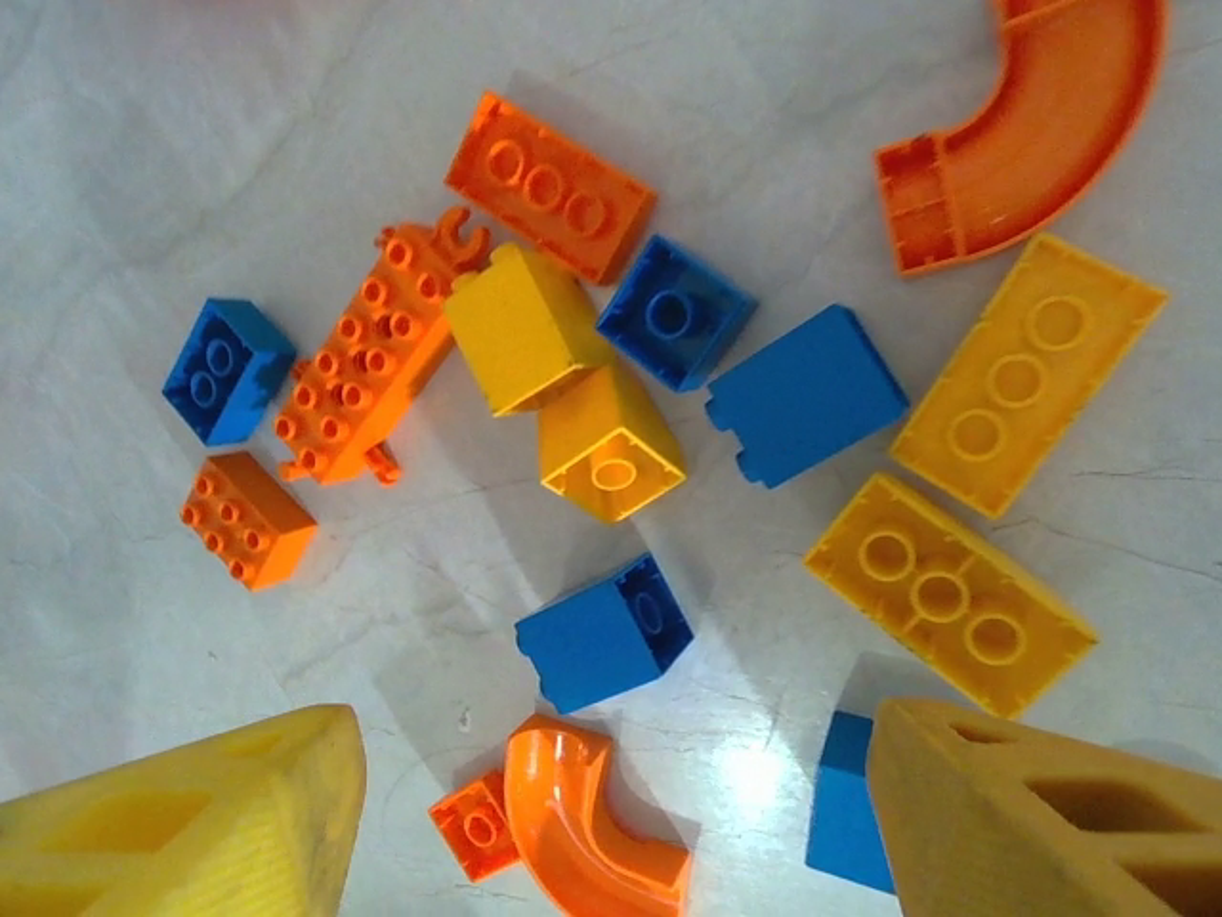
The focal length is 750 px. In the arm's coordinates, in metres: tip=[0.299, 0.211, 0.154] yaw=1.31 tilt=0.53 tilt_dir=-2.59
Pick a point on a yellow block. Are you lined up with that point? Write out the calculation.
Yellow block: at (1066, 314)
Spot straight below the gripper: (801, 533)
Offset right in the image: about 0.064 m
Offset up in the image: about 0.059 m
Image right, in the arm's axes = (cos(yaw), sin(yaw)) = (cos(1.31), sin(1.31)) = (0.258, 0.966)
Image up, in the arm's axes = (-sin(yaw), cos(yaw)) = (-0.966, 0.258)
Move = offset right * image right + offset up * image up = 0.064 * (0.258, 0.966) + 0.059 * (-0.966, 0.258) = (-0.040, 0.077) m
Target = tip + move = (0.299, 0.211) + (-0.040, 0.077) = (0.259, 0.288) m
Length of the move = sqrt((-0.040)^2 + 0.077^2) = 0.087 m
Lined up (within 0.02 m)? 0.087 >= 0.02, so no
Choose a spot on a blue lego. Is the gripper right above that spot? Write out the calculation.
Blue lego: at (808, 396)
Spot straight below the gripper: (801, 533)
Offset right in the image: about 0.007 m
Offset up in the image: about 0.041 m
Image right, in the arm's axes = (cos(yaw), sin(yaw)) = (cos(1.31), sin(1.31)) = (0.258, 0.966)
Image up, in the arm's axes = (-sin(yaw), cos(yaw)) = (-0.966, 0.258)
Move = offset right * image right + offset up * image up = 0.007 * (0.258, 0.966) + 0.041 * (-0.966, 0.258) = (-0.038, 0.017) m
Target = tip + move = (0.299, 0.211) + (-0.038, 0.017) = (0.261, 0.228) m
Length of the move = sqrt((-0.038)^2 + 0.017^2) = 0.042 m
Lined up (within 0.02 m)? 0.042 >= 0.02, so no
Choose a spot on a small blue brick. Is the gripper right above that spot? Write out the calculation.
Small blue brick: at (235, 362)
Spot straight below the gripper: (801, 533)
Offset right in the image: about -0.203 m
Offset up in the image: about 0.055 m
Image right, in the arm's axes = (cos(yaw), sin(yaw)) = (cos(1.31), sin(1.31)) = (0.258, 0.966)
Image up, in the arm's axes = (-sin(yaw), cos(yaw)) = (-0.966, 0.258)
Move = offset right * image right + offset up * image up = -0.203 * (0.258, 0.966) + 0.055 * (-0.966, 0.258) = (-0.106, -0.182) m
Target = tip + move = (0.299, 0.211) + (-0.106, -0.182) = (0.193, 0.029) m
Length of the move = sqrt((-0.106)^2 + (-0.182)^2) = 0.211 m
Lined up (within 0.02 m)? 0.211 >= 0.02, so no
